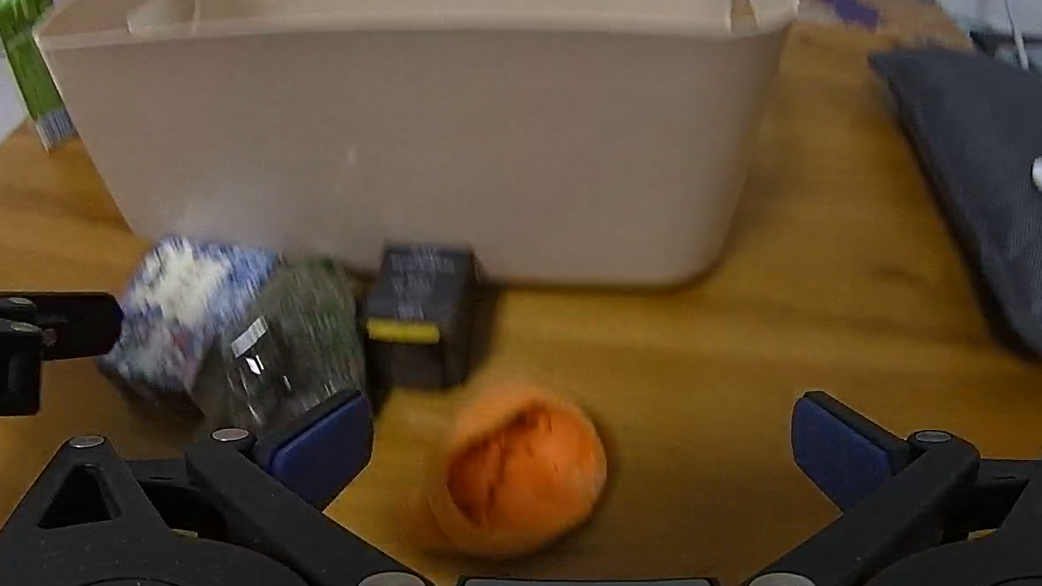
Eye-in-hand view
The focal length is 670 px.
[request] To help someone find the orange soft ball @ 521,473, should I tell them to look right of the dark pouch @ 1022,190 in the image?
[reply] No
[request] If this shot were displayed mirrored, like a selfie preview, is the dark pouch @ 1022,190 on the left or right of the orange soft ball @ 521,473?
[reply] Left
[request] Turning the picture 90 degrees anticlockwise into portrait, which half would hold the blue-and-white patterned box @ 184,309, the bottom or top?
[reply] Bottom
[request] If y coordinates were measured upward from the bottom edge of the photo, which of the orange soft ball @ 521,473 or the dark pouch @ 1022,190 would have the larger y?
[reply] The dark pouch
